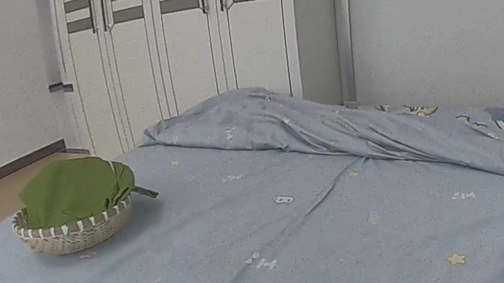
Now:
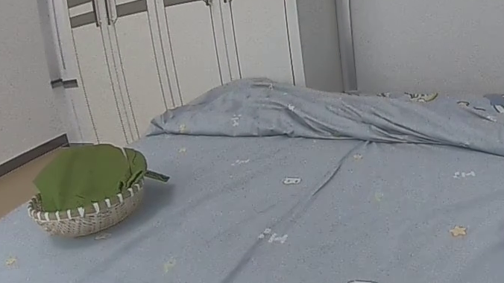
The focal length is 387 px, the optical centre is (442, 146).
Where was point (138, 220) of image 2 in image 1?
[124, 239]
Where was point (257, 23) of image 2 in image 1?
[255, 32]
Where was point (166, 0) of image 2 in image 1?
[163, 7]
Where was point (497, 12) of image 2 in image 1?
[499, 23]
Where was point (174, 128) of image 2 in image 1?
[166, 139]
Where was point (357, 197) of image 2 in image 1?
[351, 219]
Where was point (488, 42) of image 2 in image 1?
[490, 54]
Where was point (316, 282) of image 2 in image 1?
out of view
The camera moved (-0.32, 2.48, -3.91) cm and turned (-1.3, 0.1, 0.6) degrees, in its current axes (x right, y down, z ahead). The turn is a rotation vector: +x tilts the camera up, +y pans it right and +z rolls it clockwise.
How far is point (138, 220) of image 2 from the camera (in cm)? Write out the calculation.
In image 1: (124, 239)
Lens distortion: too large to triangulate
Depth ≈ 70.1 cm
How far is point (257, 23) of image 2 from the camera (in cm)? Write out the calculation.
In image 1: (255, 32)
Lens distortion: too large to triangulate
Depth ≈ 159.7 cm
